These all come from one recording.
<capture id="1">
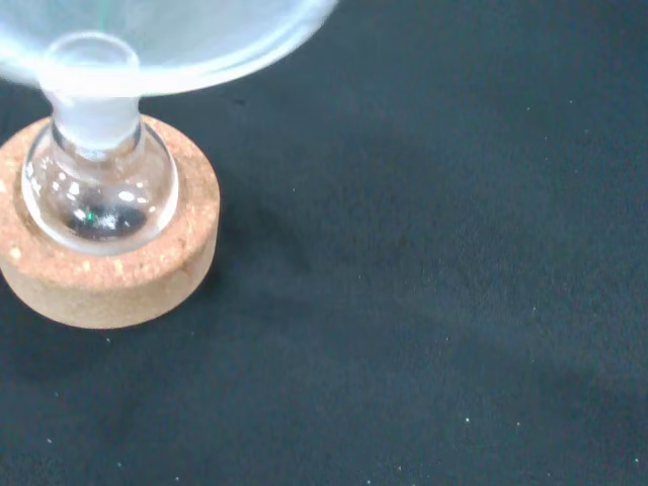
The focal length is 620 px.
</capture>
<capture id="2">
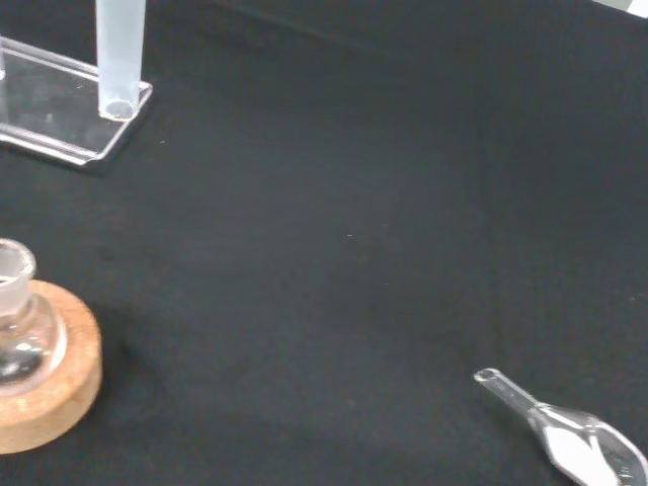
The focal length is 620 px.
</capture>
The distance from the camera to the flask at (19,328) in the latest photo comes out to 26 cm.
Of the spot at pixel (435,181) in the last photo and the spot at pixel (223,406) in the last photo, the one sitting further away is the spot at pixel (435,181) in the last photo.
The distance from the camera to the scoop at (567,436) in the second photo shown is 34 cm.
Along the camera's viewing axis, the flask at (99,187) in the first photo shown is 19 cm out.
